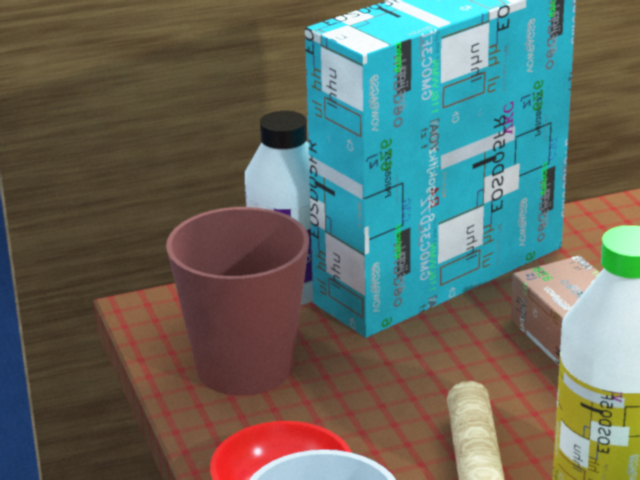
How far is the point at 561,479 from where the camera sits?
0.890m

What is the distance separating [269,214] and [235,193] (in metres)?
0.471

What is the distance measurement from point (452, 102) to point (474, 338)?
0.153 meters

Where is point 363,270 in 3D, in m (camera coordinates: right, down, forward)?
(0.027, 0.019, 1.047)

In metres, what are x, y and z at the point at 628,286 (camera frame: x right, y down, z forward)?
(0.153, 0.023, 0.829)

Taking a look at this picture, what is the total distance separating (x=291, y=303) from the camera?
99.6 centimetres

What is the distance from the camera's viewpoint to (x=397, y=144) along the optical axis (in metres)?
1.019

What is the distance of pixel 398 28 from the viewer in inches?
39.54

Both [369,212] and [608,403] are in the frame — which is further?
[369,212]

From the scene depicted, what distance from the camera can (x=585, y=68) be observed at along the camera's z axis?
156.6 centimetres

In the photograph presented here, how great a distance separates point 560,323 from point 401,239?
0.113 meters

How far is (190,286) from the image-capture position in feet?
3.214

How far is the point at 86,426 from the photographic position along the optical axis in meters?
1.562

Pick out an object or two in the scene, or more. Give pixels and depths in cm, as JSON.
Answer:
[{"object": "cup", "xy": [240, 309], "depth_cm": 97.7}]

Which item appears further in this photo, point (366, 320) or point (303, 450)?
point (366, 320)

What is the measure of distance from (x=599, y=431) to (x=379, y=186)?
23.9cm

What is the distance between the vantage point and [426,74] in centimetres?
101.1

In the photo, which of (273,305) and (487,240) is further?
(487,240)
